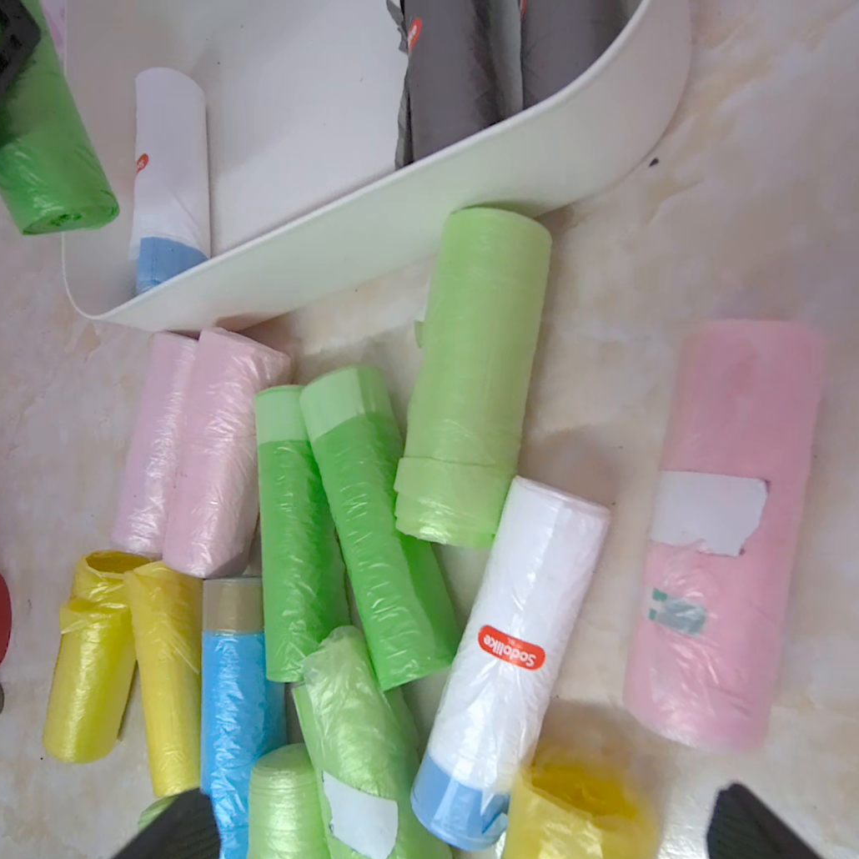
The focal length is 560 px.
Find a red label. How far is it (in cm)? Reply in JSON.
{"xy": [500, 644], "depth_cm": 22.8}
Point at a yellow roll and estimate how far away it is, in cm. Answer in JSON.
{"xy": [89, 693], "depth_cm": 37.6}
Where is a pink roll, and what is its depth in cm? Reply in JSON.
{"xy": [735, 467], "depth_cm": 18.0}
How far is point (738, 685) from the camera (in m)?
0.182
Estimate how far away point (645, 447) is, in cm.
24.4
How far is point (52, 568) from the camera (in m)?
0.487
